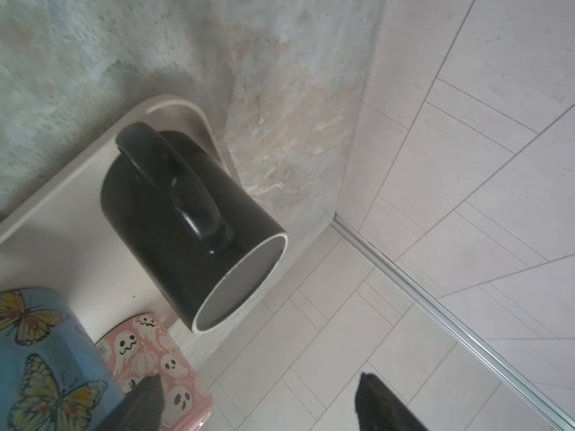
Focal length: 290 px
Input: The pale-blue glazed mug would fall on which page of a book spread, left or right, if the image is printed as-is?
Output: Left
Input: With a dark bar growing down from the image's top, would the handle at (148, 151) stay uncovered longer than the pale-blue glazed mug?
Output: No
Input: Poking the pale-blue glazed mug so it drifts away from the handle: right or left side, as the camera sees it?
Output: Right
